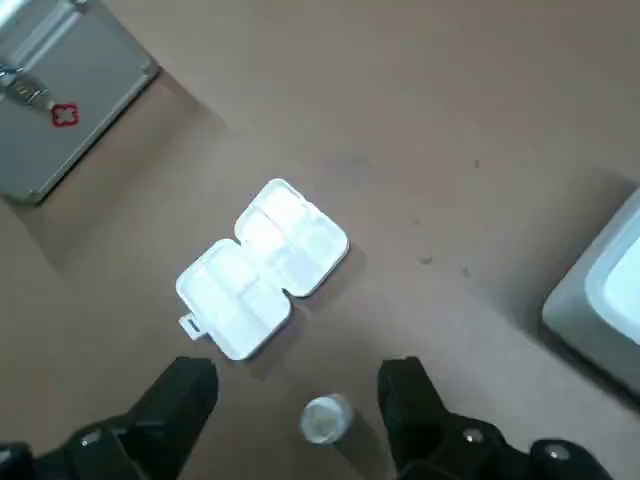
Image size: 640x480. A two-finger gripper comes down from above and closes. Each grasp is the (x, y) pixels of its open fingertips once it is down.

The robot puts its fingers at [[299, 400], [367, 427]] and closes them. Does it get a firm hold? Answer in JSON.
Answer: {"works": true}

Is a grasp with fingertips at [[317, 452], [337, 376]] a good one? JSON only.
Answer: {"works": true}

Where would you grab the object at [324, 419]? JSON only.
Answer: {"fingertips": [[318, 384], [347, 449]]}

